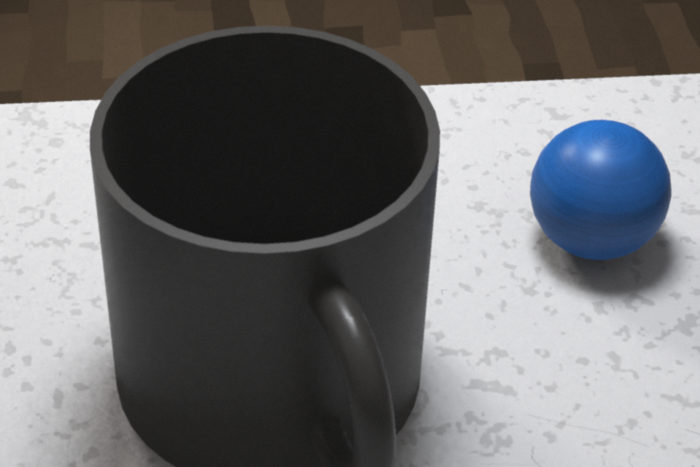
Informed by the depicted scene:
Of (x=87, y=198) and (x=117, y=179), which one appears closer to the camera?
(x=117, y=179)

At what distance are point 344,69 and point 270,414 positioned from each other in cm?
9.5

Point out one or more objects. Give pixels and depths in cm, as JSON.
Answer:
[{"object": "mug", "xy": [266, 311], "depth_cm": 38.1}]

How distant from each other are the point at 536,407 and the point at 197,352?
0.357ft

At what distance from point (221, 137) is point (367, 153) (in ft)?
0.138

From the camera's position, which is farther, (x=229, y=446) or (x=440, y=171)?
(x=440, y=171)

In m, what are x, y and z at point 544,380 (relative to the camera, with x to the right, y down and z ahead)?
(0.056, 0.042, 0.460)

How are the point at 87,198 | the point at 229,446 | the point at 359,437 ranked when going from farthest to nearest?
the point at 87,198 > the point at 229,446 > the point at 359,437

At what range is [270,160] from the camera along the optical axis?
0.460m

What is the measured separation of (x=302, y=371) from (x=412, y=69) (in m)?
1.584

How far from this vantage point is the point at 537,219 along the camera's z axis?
48.7 cm

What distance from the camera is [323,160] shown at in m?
0.456

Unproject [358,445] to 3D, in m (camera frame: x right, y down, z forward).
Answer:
(0.002, 0.049, 0.370)

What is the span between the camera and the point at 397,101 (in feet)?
1.384

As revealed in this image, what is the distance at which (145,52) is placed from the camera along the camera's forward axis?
1972mm

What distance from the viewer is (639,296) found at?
1.593 ft

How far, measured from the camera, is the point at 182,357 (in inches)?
15.73

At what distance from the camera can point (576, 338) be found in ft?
1.550
